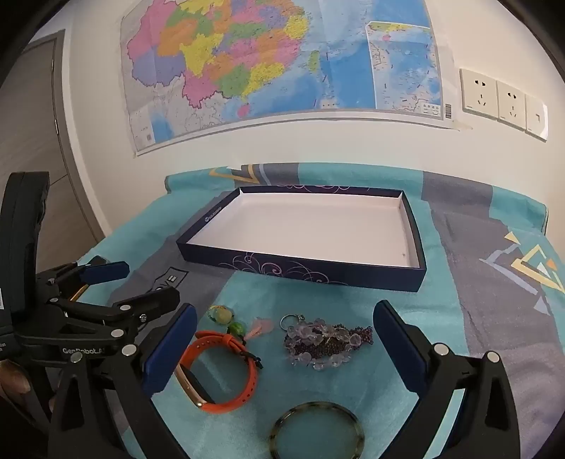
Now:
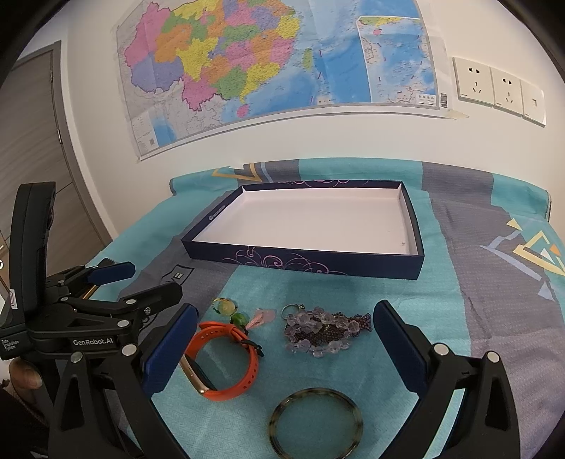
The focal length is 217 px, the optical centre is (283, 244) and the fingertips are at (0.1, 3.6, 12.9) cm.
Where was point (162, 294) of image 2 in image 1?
[159, 300]
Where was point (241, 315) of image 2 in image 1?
[238, 324]
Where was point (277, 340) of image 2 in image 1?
[277, 352]
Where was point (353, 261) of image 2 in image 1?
[354, 272]
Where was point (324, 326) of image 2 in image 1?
[325, 339]
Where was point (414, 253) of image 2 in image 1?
[416, 266]
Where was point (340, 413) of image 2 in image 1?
[341, 427]
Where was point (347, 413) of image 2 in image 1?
[349, 427]
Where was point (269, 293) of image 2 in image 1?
[268, 302]
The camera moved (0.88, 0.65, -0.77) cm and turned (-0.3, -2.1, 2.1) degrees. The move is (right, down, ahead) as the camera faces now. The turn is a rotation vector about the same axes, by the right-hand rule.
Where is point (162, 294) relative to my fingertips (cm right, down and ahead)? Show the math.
Match in image 1: (159, 300)
Lens distortion: too large to triangulate
Depth by eye ≈ 13.6 cm
Right of the camera ≈ -8.8 cm
Down from the camera ≈ 3.7 cm
From the fingertips = (right, down, depth) - fingertips = (-8.8, 3.7, 13.6) - (0.1, 3.6, 12.9) = (-8.9, 0.1, 0.7) cm
Between the fingers? no
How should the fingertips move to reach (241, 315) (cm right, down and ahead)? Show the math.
Match in image 1: (238, 324)
Lens distortion: too large to triangulate
Depth by eye ≈ 18.7 cm
Right of the camera ≈ -3.8 cm
Down from the camera ≈ 6.5 cm
From the fingertips = (right, down, depth) - fingertips = (-3.8, 6.5, 18.7) - (0.1, 3.6, 12.9) = (-3.9, 2.9, 5.8) cm
Between the fingers? no
